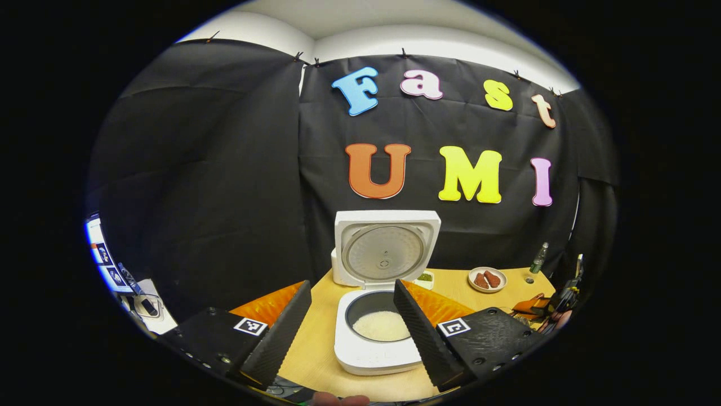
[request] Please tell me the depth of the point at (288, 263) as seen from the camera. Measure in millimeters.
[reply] 860 millimeters
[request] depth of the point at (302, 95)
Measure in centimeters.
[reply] 84.6 centimeters
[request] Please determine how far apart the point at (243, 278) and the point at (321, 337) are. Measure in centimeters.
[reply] 50.6 centimeters
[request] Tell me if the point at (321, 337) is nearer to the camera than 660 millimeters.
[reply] yes
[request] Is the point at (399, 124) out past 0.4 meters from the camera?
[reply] yes
